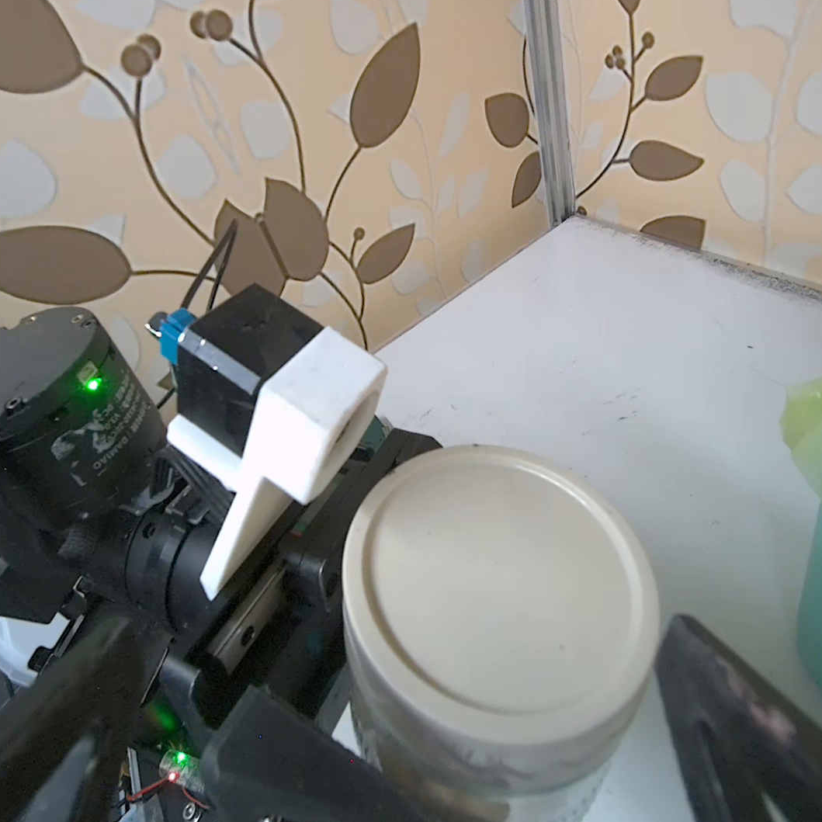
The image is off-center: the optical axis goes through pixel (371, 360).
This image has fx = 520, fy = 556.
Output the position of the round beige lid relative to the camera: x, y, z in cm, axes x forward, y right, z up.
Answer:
12.8, 2.7, -5.7
